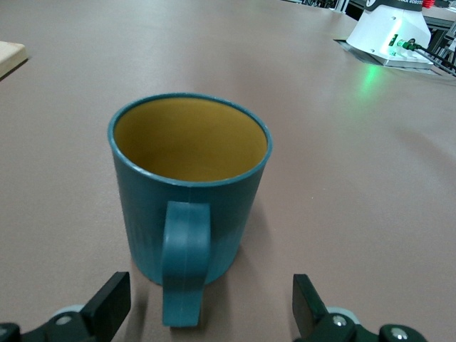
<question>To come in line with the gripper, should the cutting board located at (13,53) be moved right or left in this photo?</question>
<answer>right</answer>
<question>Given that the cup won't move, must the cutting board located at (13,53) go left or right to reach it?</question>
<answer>right</answer>
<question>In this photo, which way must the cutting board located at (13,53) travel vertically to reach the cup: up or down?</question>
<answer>down</answer>
